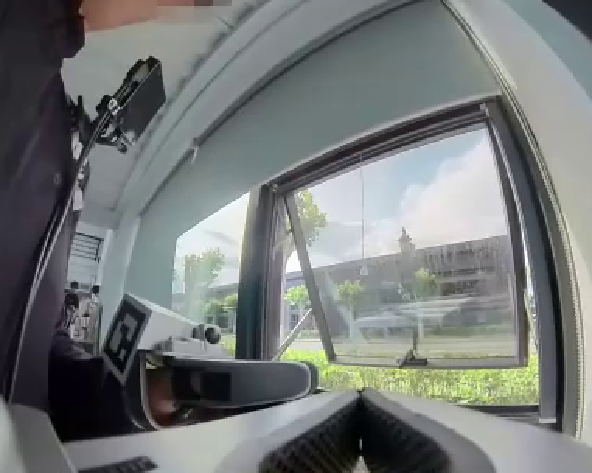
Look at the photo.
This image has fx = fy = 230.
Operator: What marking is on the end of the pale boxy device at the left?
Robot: A black-and-white blocky square pattern
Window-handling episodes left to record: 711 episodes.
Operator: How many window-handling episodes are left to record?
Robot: There are 711 episodes left to record.
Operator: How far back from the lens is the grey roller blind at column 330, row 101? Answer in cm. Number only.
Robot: 82.6
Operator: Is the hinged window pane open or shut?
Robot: The hinged window pane is open.
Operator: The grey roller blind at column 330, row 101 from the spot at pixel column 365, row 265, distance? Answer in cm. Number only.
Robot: 61.3
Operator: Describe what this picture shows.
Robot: A wide-angle indoor view past dark textured gripper fingers shows a dark-framed window with a pale blind above it, looking out on a hedge, trees and a long building, with a boxy device at the left.
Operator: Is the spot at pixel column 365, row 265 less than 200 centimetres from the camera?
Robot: yep
